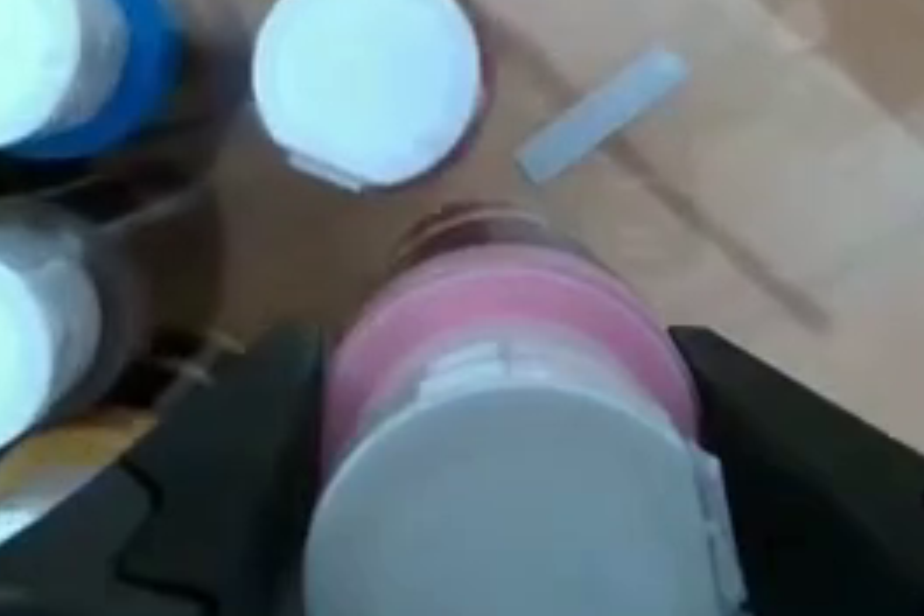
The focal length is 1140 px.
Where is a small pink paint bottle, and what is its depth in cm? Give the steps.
Pixel: (509, 355)
Opposite edges: (316, 504), (726, 504)
Span in the image = 726 − 316 = 410 px
Real span ≈ 2.7 cm
Depth = focal length × real span / span in the image = 1140 × 2.7 / 410 = 7.5 cm
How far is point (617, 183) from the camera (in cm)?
23.6
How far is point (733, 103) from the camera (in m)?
0.233
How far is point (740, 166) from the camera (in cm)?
23.4
